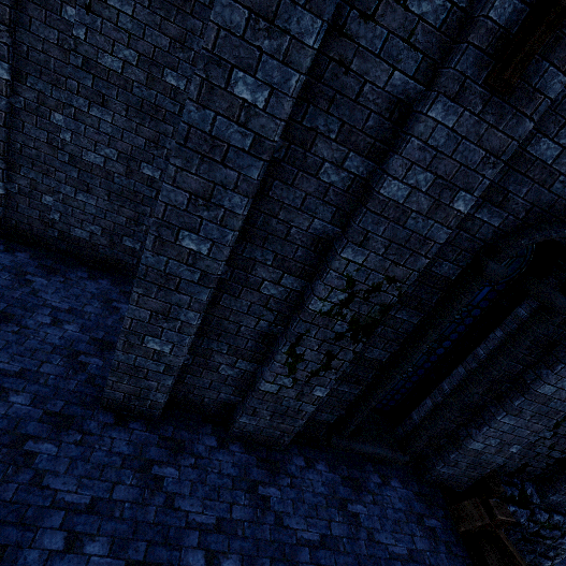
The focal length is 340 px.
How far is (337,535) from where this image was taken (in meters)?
4.71

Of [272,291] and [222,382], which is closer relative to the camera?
[272,291]

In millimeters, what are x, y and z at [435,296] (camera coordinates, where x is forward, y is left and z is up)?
(4471, -1965, -192)

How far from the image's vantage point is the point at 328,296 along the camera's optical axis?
4012mm

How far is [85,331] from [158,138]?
139 inches

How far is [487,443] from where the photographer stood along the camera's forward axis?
5.74 meters

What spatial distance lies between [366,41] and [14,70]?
5573 millimetres

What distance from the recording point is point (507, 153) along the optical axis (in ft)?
10.9

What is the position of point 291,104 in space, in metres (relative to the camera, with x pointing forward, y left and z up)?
(3.02, -0.07, 1.52)

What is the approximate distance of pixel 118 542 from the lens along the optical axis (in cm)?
356

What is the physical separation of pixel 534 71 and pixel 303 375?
389 centimetres

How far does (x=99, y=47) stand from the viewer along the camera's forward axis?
5.37m

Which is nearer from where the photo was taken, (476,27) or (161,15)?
(476,27)

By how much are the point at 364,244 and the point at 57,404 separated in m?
4.46

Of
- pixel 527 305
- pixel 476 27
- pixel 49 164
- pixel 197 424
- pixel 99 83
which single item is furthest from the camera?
pixel 49 164

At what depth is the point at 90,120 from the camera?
19.2ft

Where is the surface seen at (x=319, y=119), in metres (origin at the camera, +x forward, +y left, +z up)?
(3.33, -0.34, 1.53)

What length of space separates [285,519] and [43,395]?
3.68m

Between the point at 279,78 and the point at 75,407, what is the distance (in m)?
4.68

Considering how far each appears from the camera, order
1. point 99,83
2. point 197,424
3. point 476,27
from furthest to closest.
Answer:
point 99,83
point 197,424
point 476,27

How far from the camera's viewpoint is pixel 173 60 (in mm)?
5520

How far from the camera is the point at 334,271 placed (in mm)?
3843

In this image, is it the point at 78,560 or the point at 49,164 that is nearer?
the point at 78,560
